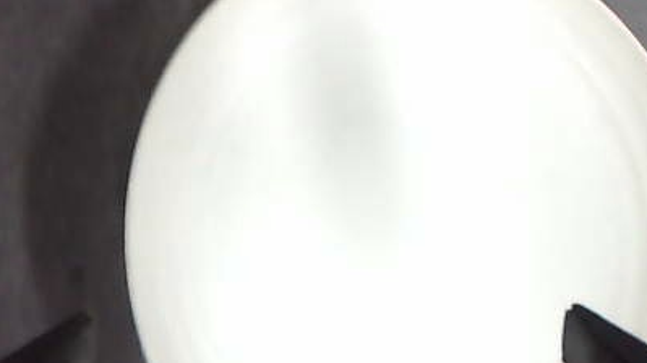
[request] from the fingertips, is the cream-white plate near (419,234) under 6 cm away
[reply] No
